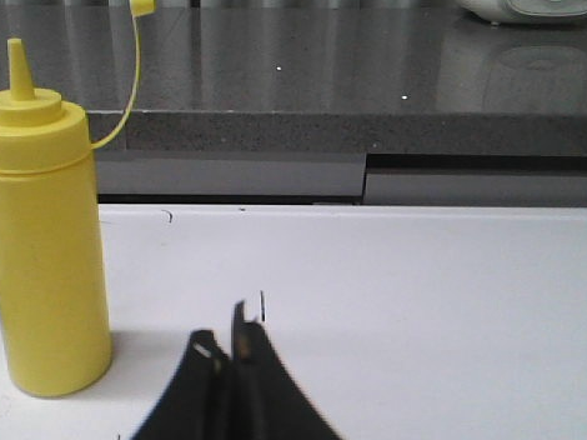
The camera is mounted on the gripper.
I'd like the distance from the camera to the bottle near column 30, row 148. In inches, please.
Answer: 12
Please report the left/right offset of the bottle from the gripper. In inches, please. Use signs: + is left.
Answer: +4
